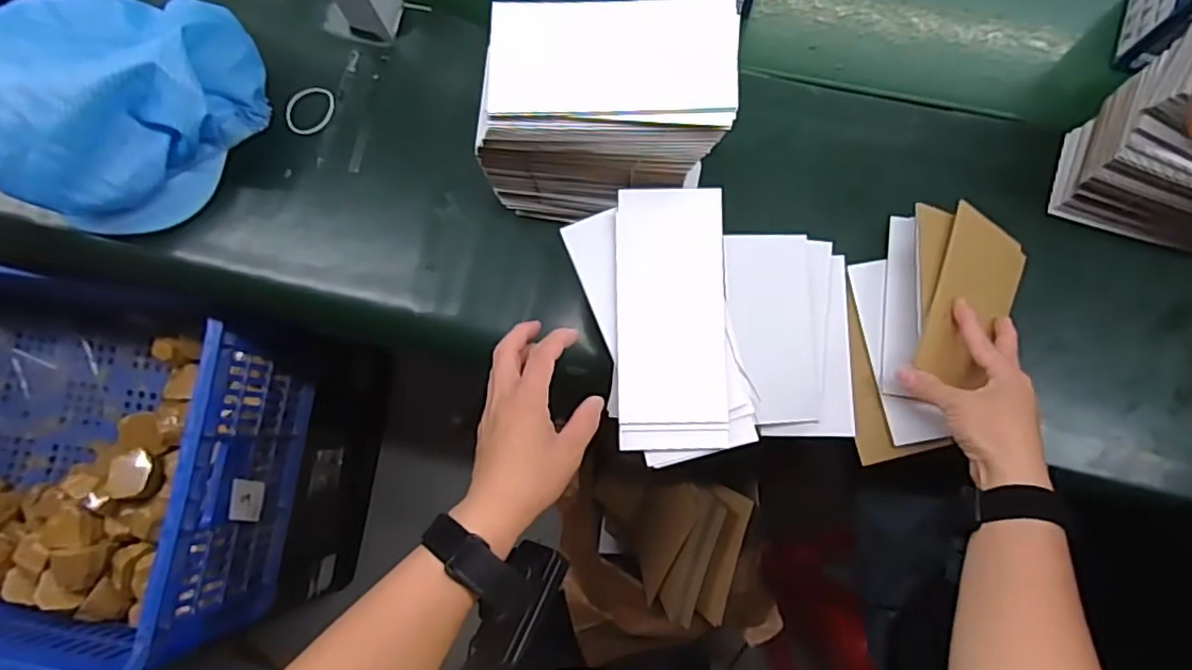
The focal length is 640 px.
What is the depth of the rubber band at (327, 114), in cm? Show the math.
Edge pixels: (285, 111), (334, 111)
Physical size ~ 4.7 cm
Apparent size = 334 - 285 = 49 px
Depth = focal length * physical size / apparent size = 640 * 4.7 / 49 = 61.4 cm
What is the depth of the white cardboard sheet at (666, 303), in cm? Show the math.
Edge pixels: (666, 189), (674, 451)
Physical size ~ 19.4 cm
Apparent size = sqrt((674 - 666)**2 + (451 - 189)**2) = 262 px
Depth = focal length * physical size / apparent size = 640 * 19.4 / 262 = 47.4 cm
